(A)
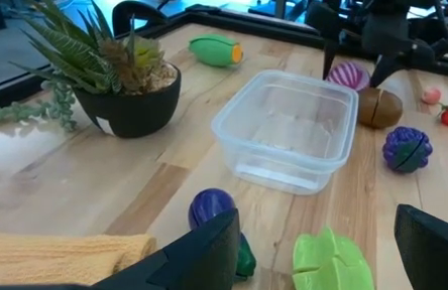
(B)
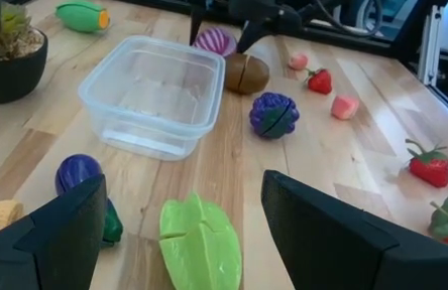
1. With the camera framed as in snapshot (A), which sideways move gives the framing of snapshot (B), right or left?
Right.
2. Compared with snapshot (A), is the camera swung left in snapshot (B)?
No.
